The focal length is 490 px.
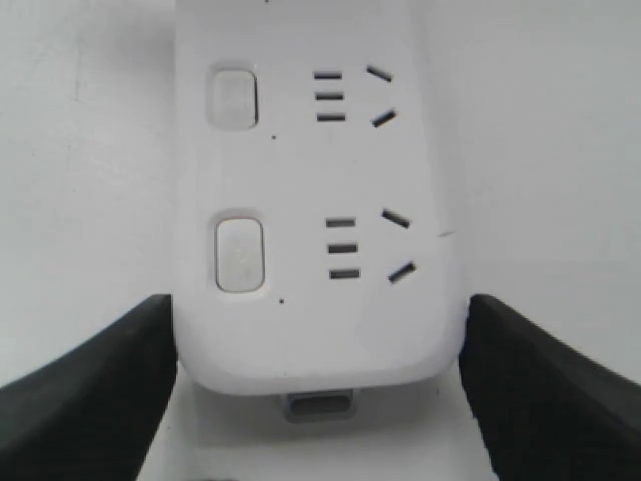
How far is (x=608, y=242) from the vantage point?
163mm

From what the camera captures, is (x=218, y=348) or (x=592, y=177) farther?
(x=592, y=177)

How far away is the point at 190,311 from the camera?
0.374 feet

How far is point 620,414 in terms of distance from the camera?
7.2cm

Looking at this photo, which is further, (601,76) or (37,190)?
(601,76)

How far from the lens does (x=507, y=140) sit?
17.1 centimetres

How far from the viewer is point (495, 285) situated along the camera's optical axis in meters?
0.155

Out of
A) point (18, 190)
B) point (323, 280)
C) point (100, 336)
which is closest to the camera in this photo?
point (100, 336)

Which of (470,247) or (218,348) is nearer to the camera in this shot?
(218,348)

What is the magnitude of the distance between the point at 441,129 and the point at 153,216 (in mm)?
99

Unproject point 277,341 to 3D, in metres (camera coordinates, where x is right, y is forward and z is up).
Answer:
(-0.009, 0.113, -0.028)

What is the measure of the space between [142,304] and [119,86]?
0.085 m

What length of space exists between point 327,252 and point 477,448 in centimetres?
7.3

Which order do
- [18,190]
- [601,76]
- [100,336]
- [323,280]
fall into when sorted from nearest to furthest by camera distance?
[100,336]
[323,280]
[18,190]
[601,76]

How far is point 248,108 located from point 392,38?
0.153 ft

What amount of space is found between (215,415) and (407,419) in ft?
0.176

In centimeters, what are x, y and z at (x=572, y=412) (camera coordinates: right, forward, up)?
(4.1, 8.0, -3.1)

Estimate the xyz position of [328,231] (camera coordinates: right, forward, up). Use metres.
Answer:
(0.002, 0.122, -0.003)

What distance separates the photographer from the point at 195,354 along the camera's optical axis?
0.112 meters

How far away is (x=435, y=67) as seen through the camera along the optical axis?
0.582 ft

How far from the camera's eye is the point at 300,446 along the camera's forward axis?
13.6 cm

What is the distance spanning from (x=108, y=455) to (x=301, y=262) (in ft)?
0.181

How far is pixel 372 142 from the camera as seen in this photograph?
5.14 inches
